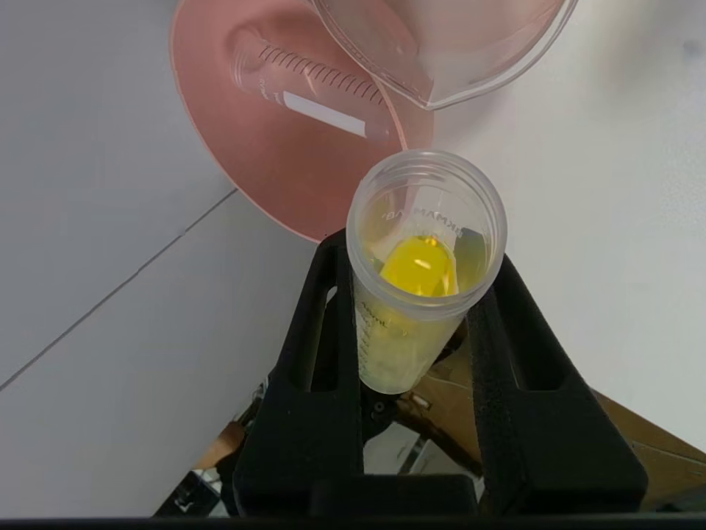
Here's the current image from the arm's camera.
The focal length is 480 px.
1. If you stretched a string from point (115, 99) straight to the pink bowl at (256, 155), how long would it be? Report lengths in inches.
Just about 4.0 inches.
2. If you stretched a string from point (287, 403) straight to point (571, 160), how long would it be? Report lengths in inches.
Just about 8.8 inches.
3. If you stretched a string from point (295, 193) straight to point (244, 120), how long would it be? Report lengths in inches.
Just about 2.2 inches.
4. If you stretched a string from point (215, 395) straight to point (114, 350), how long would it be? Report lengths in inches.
Just about 9.9 inches.
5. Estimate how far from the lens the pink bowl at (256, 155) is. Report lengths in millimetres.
Roughly 308 millimetres.
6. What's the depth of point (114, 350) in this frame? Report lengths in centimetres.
Somewhere near 43.1 centimetres.
